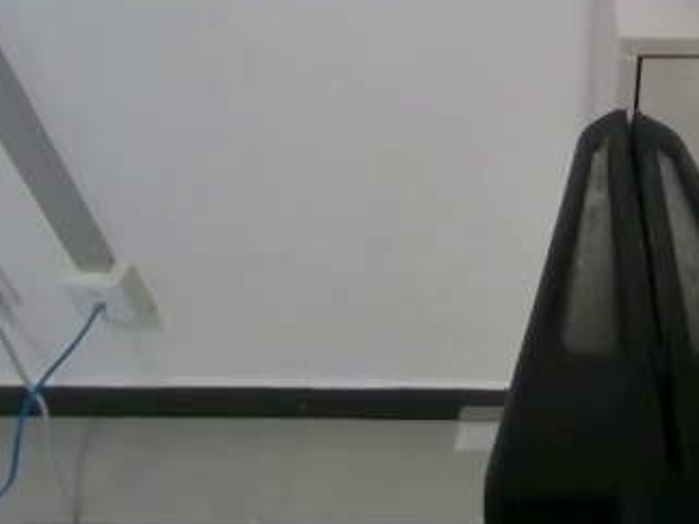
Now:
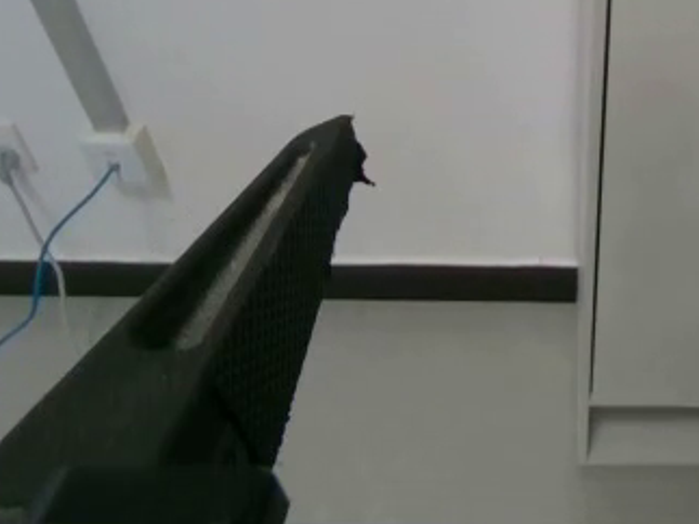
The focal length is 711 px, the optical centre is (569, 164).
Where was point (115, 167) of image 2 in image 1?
[101, 307]
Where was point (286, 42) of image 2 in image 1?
[278, 188]
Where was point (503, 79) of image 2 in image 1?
[507, 221]
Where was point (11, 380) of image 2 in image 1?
out of view
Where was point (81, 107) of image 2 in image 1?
[64, 248]
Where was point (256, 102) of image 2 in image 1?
[247, 243]
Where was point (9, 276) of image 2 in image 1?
out of view
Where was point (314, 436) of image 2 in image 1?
out of view
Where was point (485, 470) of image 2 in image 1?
out of view
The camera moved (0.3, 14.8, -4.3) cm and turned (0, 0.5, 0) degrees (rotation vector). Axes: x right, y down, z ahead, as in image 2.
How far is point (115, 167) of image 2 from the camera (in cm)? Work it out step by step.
In image 1: (101, 307)
Lens distortion: small
Corrected for the turn = (101, 307) rotated by (0, -0.5, 0) degrees = (92, 308)
Parallax in y = 308 - 167 = 141 px
Pixels from centre = 308 - 164 = 144 px
Depth = (focal length × move down - pixels from centre × move ahead) / parallax = (711 × 14.8 - 144 × (-4.3)) / 141 = (10522.8 - (-619.2)) / 141 = 11142 / 141 = 79.0 cm
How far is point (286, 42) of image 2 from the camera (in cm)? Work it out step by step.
In image 1: (278, 188)
Lens distortion: small
Corrected for the turn = (278, 188) rotated by (0, -0.5, 0) degrees = (271, 188)
Parallax in y = 188 - 42 = 146 px
Pixels from centre = 188 - 164 = 24 px
Depth = (focal length × move down - pixels from centre × move ahead) / parallax = (711 × 14.8 - 24 × (-4.3)) / 146 = (10522.8 - (-103.2)) / 146 = 10626 / 146 = 72.8 cm
